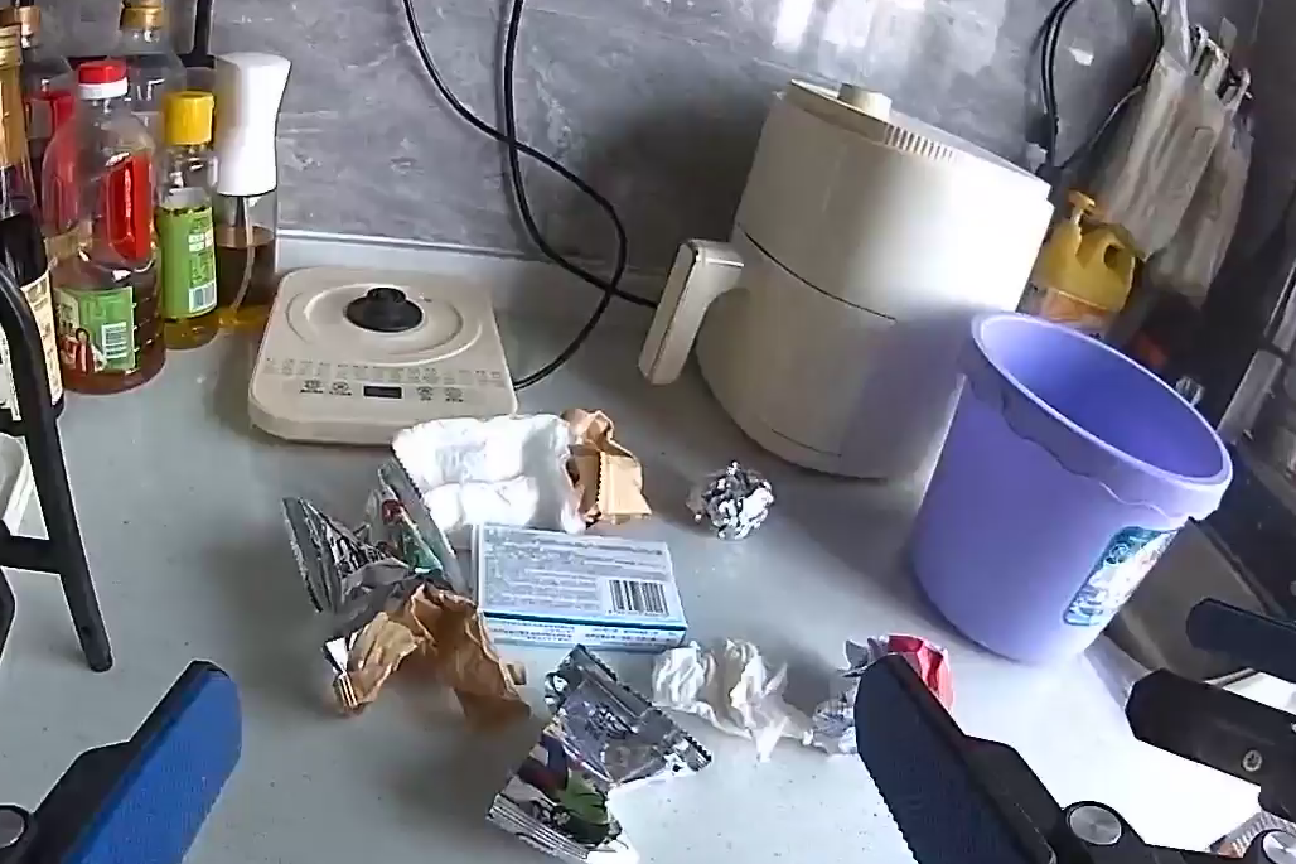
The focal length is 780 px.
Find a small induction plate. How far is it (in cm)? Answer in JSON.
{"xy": [330, 379], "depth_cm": 48.7}
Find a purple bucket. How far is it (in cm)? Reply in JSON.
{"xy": [1073, 464], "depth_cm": 32.6}
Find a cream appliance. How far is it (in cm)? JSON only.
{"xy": [876, 231], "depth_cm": 44.6}
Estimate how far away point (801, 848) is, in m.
0.298
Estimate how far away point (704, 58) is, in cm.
58.1
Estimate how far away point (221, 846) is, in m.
0.253
